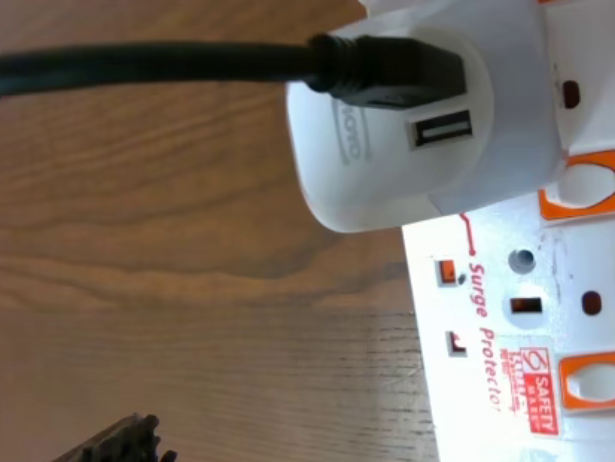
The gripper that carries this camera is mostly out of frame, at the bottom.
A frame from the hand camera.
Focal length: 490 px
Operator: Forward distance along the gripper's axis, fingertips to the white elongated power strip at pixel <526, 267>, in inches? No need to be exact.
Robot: About 2 in.
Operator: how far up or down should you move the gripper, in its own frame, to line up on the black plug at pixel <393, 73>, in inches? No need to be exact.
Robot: The gripper should go 3 in up.
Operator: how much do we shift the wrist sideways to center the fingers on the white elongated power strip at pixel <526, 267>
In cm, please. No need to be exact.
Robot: Looks like 4 cm to the right.
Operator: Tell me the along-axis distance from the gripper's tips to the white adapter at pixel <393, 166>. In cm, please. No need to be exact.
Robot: Close to 4 cm.
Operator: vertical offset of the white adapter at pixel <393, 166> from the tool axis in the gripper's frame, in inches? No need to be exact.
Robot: Shift 2 in up.
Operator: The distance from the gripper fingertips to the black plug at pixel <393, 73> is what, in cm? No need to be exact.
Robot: Something like 7 cm.
